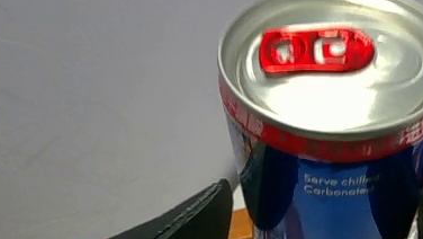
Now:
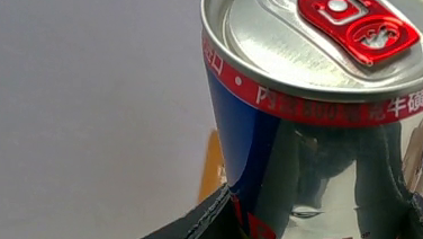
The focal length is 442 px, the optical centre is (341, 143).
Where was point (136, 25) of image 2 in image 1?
out of view
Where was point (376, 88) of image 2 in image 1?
moved
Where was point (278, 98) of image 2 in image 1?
moved
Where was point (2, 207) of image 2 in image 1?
out of view
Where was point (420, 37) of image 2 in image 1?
moved
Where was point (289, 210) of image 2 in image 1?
moved
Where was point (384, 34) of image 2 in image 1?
moved
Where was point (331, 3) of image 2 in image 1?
moved
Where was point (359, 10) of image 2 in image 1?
moved
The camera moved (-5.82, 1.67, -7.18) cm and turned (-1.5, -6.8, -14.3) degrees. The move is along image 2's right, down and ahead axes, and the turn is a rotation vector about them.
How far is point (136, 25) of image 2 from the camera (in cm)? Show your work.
In image 1: out of view, so can't triangulate
Estimated depth ≈ 28.6 cm
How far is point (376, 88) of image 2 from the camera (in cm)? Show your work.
In image 1: it moved, so can't triangulate
Estimated depth ≈ 7.4 cm
